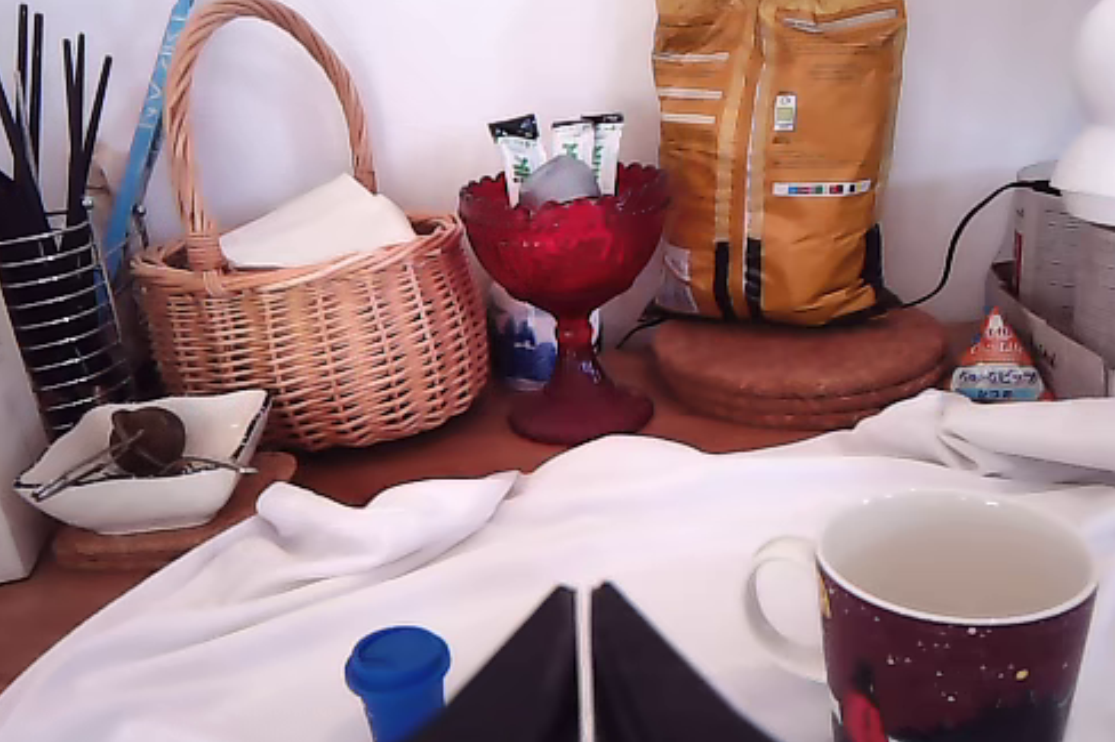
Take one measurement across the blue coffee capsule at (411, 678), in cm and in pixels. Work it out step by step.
Real size ≈ 3.4 cm
Opposite edges: (361, 701), (451, 661)
Size in pixels = √((451 − 361)² + (701 − 661)²) = 98 px
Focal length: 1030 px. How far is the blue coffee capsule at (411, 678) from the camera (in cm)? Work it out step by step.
Distance from the camera = focal length × real size / size in pixels = 1030 × 3.4 / 98 = 35.7 cm
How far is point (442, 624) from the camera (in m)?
0.444
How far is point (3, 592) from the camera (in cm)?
53.9
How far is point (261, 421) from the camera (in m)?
0.603
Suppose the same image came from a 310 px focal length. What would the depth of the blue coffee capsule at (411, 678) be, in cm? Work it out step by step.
Distance from the camera = focal length × real size / size in pixels = 310 × 3.4 / 98 = 10.8 cm
